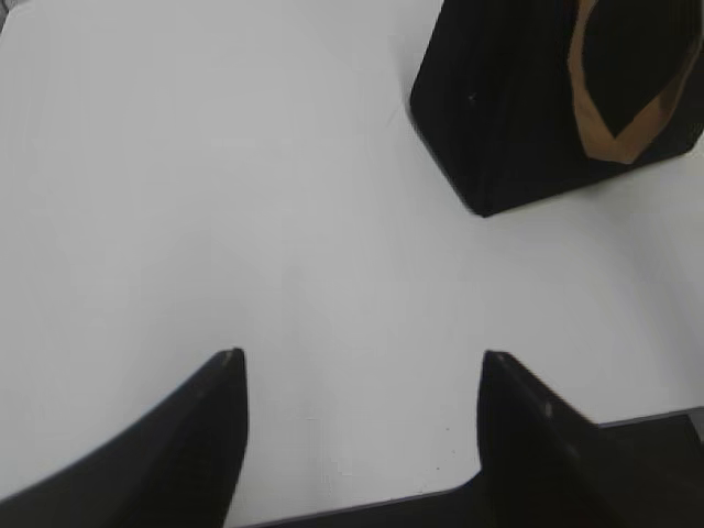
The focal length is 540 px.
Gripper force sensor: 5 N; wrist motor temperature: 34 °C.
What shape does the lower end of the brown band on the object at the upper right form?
The lower end of the brown band forms a V-like shape.
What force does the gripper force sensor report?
5 N
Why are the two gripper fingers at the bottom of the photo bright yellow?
They are not yellow; they are black.
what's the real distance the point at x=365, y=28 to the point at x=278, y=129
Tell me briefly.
The Euclidean distance from the point at x=365, y=28 to the point at x=278, y=129 measures 195 millimeters.
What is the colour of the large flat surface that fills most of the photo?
The large flat surface is white or pale grey.
